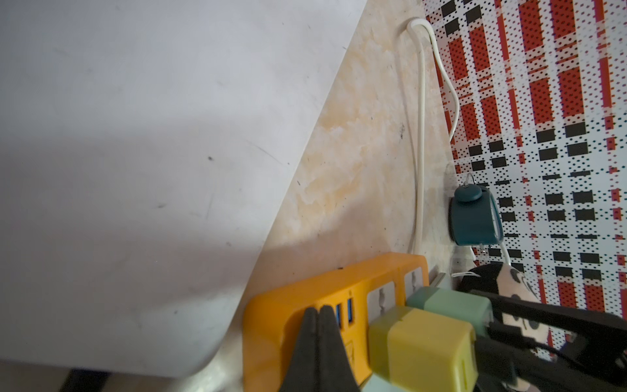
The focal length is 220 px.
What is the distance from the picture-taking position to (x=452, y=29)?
414 millimetres

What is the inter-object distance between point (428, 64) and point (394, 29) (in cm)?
12.6

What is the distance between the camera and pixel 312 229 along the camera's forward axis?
0.144 m

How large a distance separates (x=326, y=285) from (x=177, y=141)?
96mm

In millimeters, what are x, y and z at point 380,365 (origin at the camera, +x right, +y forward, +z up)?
(35, 120, -88)

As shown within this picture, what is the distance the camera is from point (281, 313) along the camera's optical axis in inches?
3.72

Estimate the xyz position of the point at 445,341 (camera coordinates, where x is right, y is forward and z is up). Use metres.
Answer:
(0.064, 0.109, -0.069)

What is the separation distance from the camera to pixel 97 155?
65mm

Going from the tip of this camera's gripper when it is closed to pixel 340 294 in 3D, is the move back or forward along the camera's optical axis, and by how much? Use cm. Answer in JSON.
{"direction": "forward", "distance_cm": 1.9}

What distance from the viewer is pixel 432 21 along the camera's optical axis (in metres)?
0.429

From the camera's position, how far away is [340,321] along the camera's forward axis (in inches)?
4.43

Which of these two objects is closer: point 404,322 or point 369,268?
point 404,322

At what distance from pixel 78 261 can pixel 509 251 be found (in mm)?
635

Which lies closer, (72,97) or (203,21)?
(72,97)

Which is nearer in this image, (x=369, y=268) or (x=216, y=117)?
(x=216, y=117)

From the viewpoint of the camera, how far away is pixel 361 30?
0.212 meters

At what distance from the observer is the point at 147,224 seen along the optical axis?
0.237 ft

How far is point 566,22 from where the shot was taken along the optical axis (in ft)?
1.077

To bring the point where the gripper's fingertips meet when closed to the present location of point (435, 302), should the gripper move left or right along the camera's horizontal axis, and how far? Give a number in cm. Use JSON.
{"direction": "right", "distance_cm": 8.3}

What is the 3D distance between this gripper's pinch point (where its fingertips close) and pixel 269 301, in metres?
0.024

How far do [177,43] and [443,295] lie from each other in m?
0.206

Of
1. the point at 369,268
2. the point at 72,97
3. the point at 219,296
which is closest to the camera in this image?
the point at 72,97

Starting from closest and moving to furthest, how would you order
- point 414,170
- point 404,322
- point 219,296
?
point 219,296, point 404,322, point 414,170

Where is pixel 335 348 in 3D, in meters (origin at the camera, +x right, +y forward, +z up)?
(0.006, 0.071, -0.046)

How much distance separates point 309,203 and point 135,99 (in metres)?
0.096

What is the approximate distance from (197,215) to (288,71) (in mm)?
85

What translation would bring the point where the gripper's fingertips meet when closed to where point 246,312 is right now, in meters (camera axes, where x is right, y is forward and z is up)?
(-0.033, 0.008, -0.002)
